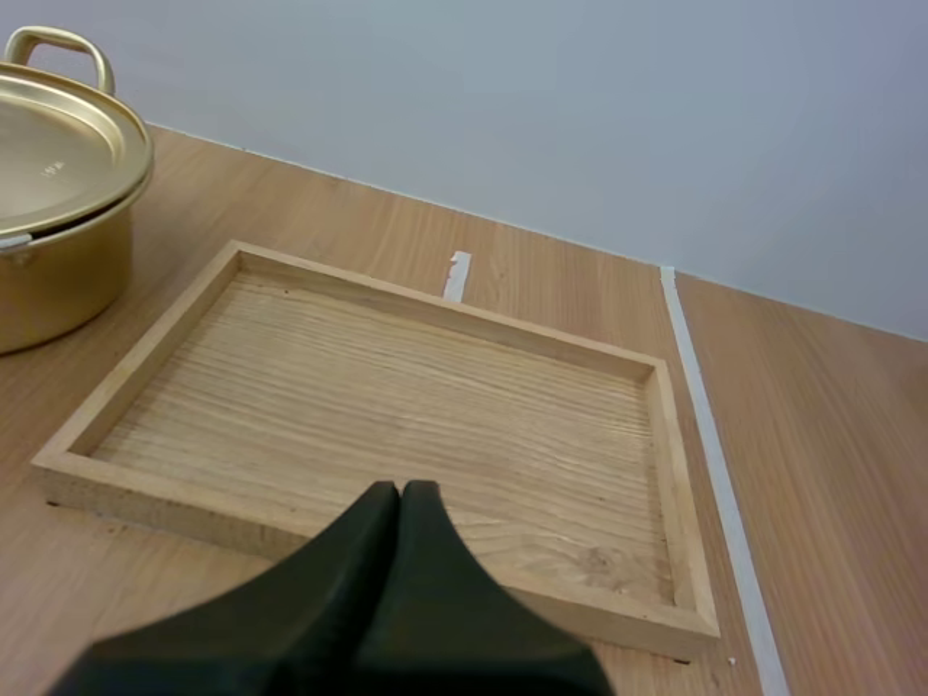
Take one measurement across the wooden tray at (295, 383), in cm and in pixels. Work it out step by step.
True size ≈ 25.9 cm
Edge pixels: (120, 365), (694, 514)
Size in pixels = √((694 - 120)² + (514 - 365)²) = 593 px
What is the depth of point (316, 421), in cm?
25.9
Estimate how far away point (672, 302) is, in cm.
42.7
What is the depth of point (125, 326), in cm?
28.4
